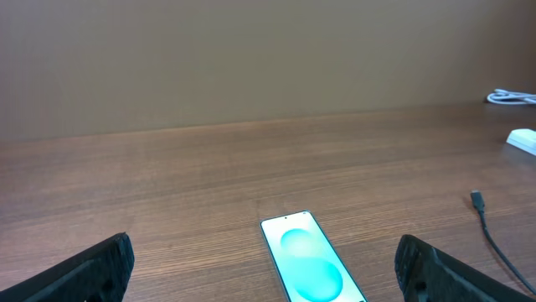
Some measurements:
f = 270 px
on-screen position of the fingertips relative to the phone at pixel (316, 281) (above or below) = above
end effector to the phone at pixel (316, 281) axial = 11.4 cm
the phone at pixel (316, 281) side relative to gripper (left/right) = right
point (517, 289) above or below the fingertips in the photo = below
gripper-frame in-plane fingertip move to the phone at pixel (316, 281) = right by 4.9 cm; down by 16.1 cm
